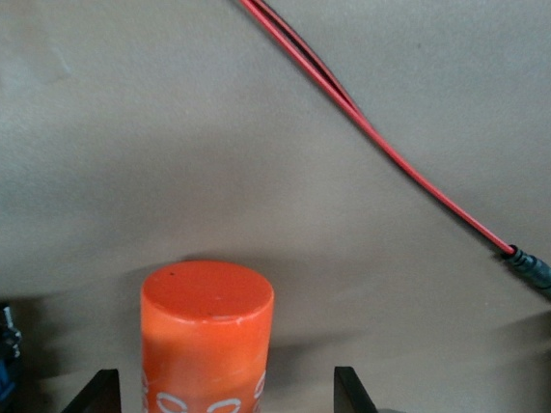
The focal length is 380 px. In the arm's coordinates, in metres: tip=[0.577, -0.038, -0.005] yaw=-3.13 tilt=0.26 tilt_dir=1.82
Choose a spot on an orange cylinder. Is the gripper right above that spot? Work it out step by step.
Orange cylinder: at (206, 309)
Where the gripper would land: (228, 377)
Offset right in the image ~ -0.004 m
Offset up in the image ~ 0.053 m
Image right, in the arm's axes = (cos(yaw), sin(yaw)) = (cos(-3.13), sin(-3.13)) = (-1.000, -0.012)
Image up, in the arm's axes = (-sin(yaw), cos(yaw)) = (0.012, -1.000)
Move = offset right * image right + offset up * image up = -0.004 * (-1.000, -0.012) + 0.053 * (0.012, -1.000) = (0.005, -0.053) m
Goal = tip + move = (0.577, -0.038) + (0.005, -0.053) = (0.582, -0.091) m
Length of the move = sqrt(0.005**2 + (-0.053)**2) = 0.053 m
Lined up (within 0.02 m)? 0.053 >= 0.02, so no
